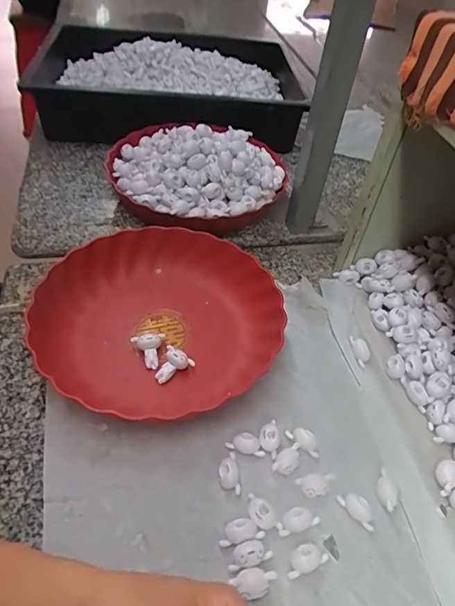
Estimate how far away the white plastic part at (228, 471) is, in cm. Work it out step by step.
Edge pixels: (230, 451), (237, 495)
Real size ≈ 3.7 cm
Size in pixels = √((237 - 230)² + (495 - 451)²) = 45 px
Focal length ≈ 430 px
Distance from the camera = focal length × real size / size in pixels = 430 × 3.7 / 45 = 35.4 cm
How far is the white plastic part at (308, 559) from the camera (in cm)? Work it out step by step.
Edge pixels: (288, 578), (326, 552)
Real size ≈ 3.4 cm
Size in pixels = √((326 - 288)² + (578 - 552)²) = 46 px
Distance from the camera = focal length × real size / size in pixels = 430 × 3.4 / 46 = 31.8 cm
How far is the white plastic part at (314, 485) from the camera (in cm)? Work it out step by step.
Edge pixels: (295, 484), (333, 474)
Real size ≈ 3.2 cm
Size in pixels = √((333 - 295)² + (484 - 474)²) = 39 px
Distance from the camera = focal length × real size / size in pixels = 430 × 3.2 / 39 = 35.3 cm
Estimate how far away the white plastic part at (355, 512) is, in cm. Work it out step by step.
Edge pixels: (339, 495), (372, 532)
Real size ≈ 4.0 cm
Size in pixels = √((372 - 339)² + (532 - 495)²) = 50 px
Distance from the camera = focal length × real size / size in pixels = 430 × 4.0 / 50 = 34.4 cm
